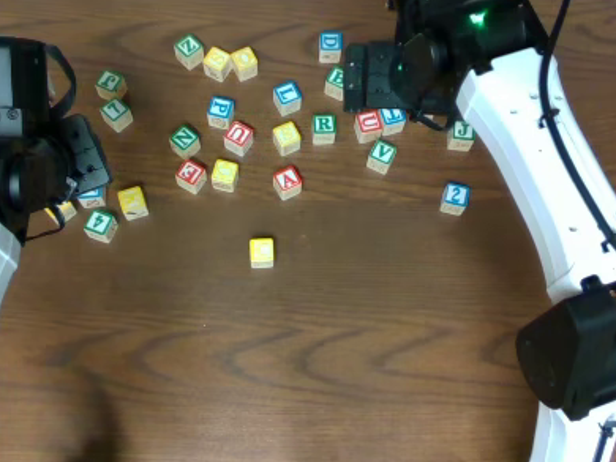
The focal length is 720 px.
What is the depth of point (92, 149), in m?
0.628
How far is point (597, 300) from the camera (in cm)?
45.9
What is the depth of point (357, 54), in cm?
72.6
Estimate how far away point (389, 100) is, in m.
0.710
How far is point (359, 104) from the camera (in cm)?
73.4
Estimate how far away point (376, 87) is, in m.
0.708
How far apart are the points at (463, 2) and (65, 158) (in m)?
0.352
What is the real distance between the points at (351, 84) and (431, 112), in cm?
8.5
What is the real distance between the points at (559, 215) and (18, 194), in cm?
35.7
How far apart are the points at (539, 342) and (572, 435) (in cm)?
10.0
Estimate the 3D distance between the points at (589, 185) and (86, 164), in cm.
40.5
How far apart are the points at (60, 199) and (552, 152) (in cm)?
40.4
